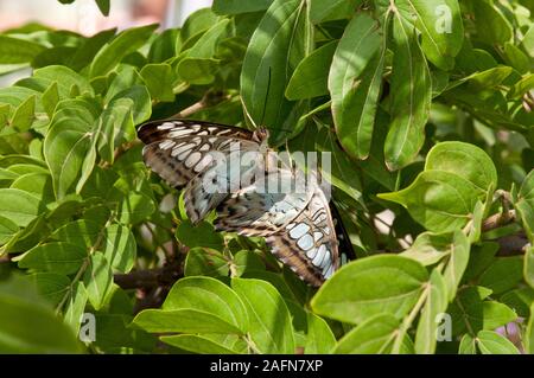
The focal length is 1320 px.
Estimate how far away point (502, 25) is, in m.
0.461
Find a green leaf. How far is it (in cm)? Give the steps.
Pixel: (407, 97)
Opposite edges: (404, 166), (409, 27)
Size in the image = sqrt((409 - 404)^2 + (166 - 27)^2) = 139 px
Physical size: about 4.5 cm
Depth = focal length * physical size / size in the image = 1320 * 4.5 / 139 = 42.7 cm
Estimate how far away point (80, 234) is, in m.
0.454
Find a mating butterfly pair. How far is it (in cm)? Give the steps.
Pixel: (249, 200)
Opposite edges: (147, 122), (339, 262)
Size in the image = sqrt((339 - 147)^2 + (262 - 122)^2) = 238 px
Physical size: about 8.2 cm
Depth = focal length * physical size / size in the image = 1320 * 8.2 / 238 = 45.5 cm
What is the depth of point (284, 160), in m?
0.457
